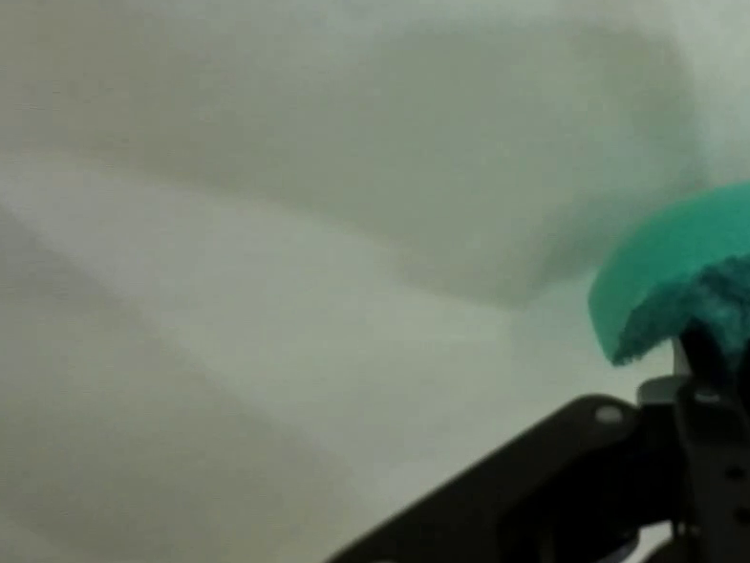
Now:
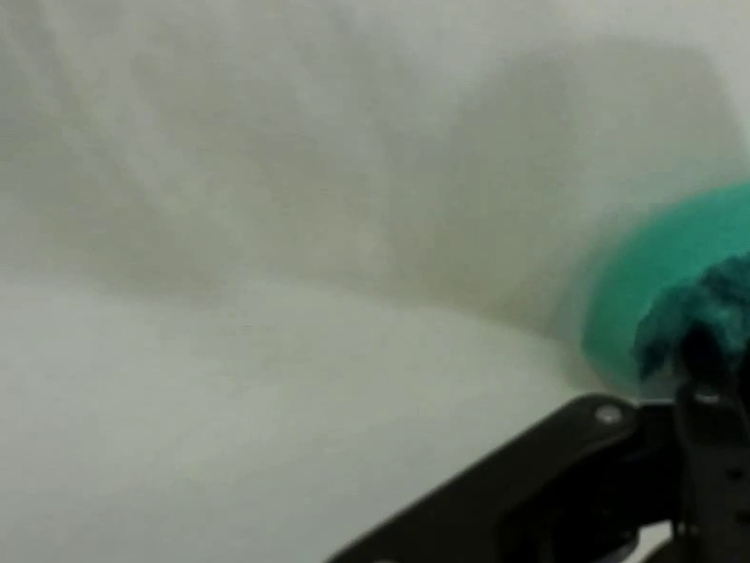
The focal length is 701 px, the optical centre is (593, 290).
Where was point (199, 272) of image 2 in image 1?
[698, 125]
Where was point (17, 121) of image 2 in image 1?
[608, 7]
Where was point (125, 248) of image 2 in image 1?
[653, 106]
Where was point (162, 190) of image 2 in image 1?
[692, 57]
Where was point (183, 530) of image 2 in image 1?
hidden
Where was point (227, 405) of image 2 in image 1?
hidden
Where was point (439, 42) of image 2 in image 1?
out of view
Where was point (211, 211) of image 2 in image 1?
[721, 73]
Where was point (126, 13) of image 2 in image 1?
out of view
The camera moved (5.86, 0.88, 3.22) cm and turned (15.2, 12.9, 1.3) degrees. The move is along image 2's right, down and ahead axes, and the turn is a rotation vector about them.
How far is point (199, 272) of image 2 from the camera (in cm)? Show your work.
Match in image 1: (698, 125)
Lens distortion: small
Without the rotation = (698, 125) rotated by (-15.2, -12.9, -1.3) degrees = (536, 315)
Parallax in x = 536 - 199 = 337 px
Pixels from centre = 536 - 593 = -57 px
Depth = (focal length × move right - pixels from centre × move ahead) / parallax = (701 × 5.86 - (-57) × 3.22) / 337 = (4107.86 - (-183.54)) / 337 = 4291.4 / 337 = 12.7 cm
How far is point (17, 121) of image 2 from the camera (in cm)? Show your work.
Match in image 1: (608, 7)
Lens distortion: small
Without the rotation = (608, 7) rotated by (-15.2, -12.9, -1.3) degrees = (447, 205)
Parallax in x = 447 - 17 = 430 px
Pixels from centre = 447 - 593 = -146 px
Depth = (focal length × move right - pixels from centre × move ahead) / parallax = (701 × 5.86 - (-146) × 3.22) / 430 = (4107.86 - (-470.12)) / 430 = 4577.98 / 430 = 10.6 cm
